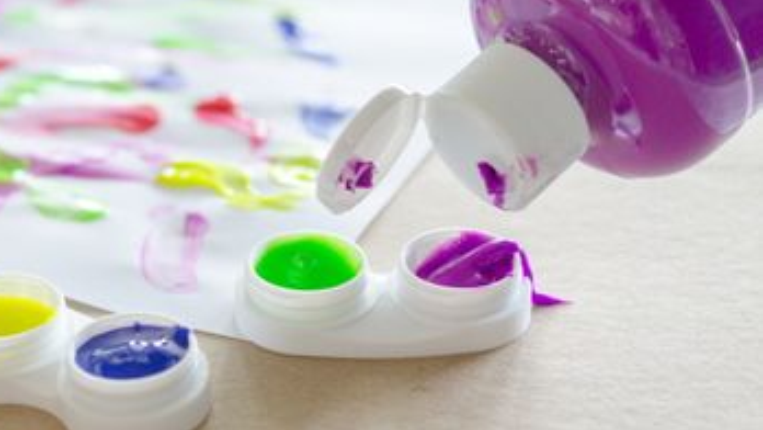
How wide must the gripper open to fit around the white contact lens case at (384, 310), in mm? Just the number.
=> 24
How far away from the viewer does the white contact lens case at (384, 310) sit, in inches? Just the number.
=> 21.3
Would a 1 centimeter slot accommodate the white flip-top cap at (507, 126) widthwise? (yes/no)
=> no
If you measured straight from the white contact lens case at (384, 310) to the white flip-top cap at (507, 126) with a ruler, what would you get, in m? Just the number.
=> 0.060
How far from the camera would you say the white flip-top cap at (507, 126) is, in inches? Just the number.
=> 19.7
